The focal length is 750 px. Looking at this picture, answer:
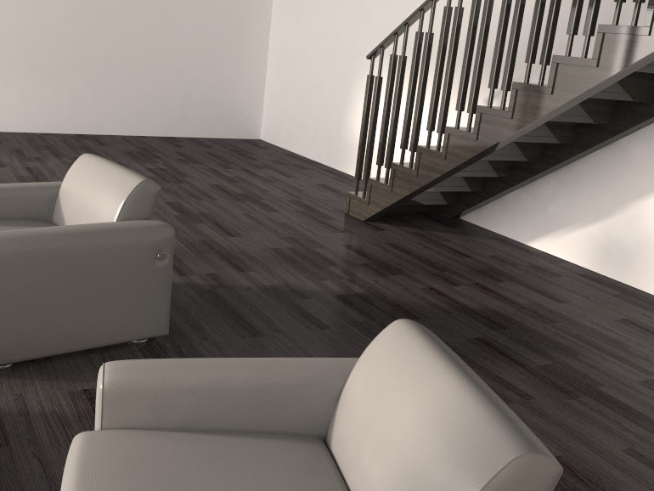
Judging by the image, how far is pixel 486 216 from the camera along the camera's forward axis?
622cm

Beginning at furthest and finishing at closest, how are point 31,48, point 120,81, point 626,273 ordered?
point 120,81, point 31,48, point 626,273

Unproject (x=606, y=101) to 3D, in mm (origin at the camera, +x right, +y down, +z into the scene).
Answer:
(1807, -931, 4916)

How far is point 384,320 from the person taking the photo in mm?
3911

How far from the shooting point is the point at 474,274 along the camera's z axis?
490cm

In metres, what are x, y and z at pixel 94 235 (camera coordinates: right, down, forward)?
(-0.93, -0.04, 2.97)

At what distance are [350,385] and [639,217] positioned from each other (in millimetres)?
3687

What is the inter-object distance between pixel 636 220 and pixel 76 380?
373cm

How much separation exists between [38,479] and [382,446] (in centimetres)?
120

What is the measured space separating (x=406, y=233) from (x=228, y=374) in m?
3.99

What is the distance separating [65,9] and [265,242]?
4696mm

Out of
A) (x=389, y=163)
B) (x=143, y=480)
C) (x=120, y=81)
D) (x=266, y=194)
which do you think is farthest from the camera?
(x=120, y=81)

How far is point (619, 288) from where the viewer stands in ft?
16.3

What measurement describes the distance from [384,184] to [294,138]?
349 centimetres

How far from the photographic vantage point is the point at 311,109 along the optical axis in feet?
28.3

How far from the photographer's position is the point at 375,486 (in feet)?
5.37

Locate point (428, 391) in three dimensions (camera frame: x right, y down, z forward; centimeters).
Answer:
(22, 31, 162)

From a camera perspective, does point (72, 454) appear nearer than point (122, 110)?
Yes

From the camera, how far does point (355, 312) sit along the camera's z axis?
157 inches

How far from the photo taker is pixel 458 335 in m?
3.84

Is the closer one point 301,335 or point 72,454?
point 72,454

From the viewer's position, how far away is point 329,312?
3940 millimetres

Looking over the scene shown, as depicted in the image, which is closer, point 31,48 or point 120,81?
point 31,48
